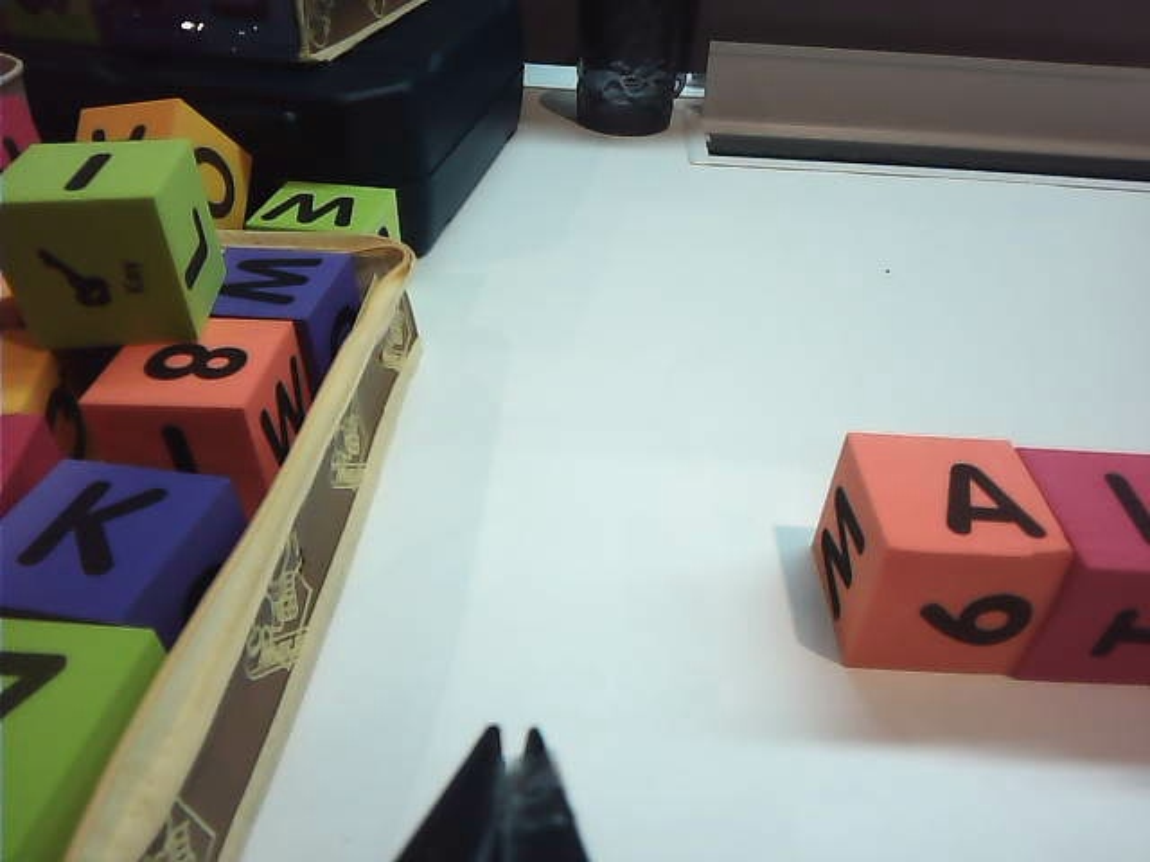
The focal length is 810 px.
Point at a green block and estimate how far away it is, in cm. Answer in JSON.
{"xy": [114, 243], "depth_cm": 25.3}
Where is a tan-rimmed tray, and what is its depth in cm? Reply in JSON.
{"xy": [306, 539], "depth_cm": 24.7}
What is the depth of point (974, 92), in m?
0.65
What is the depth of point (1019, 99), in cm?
64.9
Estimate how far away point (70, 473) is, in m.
0.22
